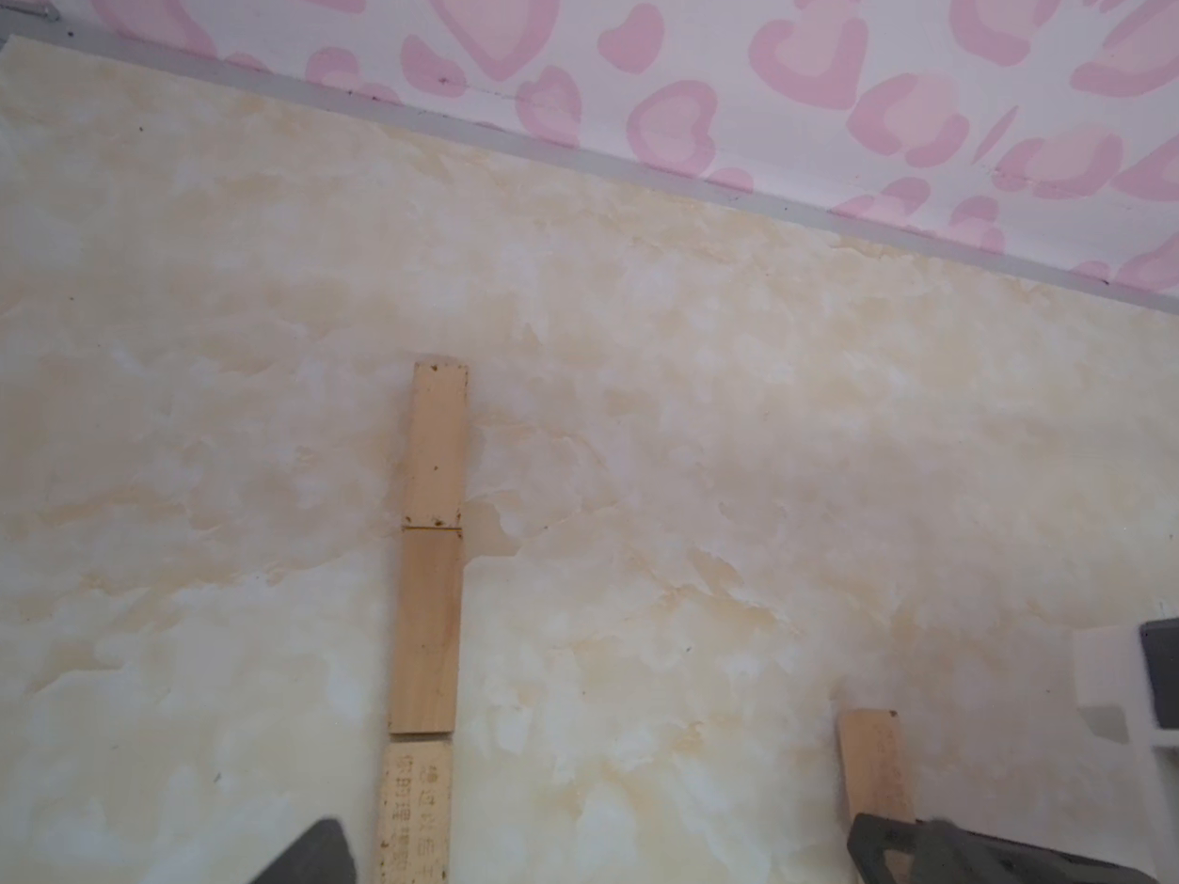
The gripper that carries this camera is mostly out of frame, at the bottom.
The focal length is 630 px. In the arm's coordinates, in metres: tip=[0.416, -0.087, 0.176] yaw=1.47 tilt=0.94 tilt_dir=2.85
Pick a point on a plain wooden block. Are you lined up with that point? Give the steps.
Plain wooden block: pixel (428, 617)
Going straight down, the gripper lands at: (527, 830)
Gap right in the picture ≈ -0.045 m
Gap up in the picture ≈ 0.072 m
Picture right, in the arm's axes = (cos(yaw), sin(yaw)) = (cos(1.47), sin(1.47)) = (0.101, 0.995)
Picture up, in the arm's axes = (-sin(yaw), cos(yaw)) = (-0.995, 0.101)
Move = gap right × picture right + gap up × picture up = -0.045 × (0.101, 0.995) + 0.072 × (-0.995, 0.101) = (-0.076, -0.038) m
Goal = tip + move = (0.416, -0.087) + (-0.076, -0.038) = (0.340, -0.125) m
Distance to move = √((-0.076)² + (-0.038)²) = 0.085 m
Lined up (within 0.02 m)? 0.085 ≥ 0.02, so no
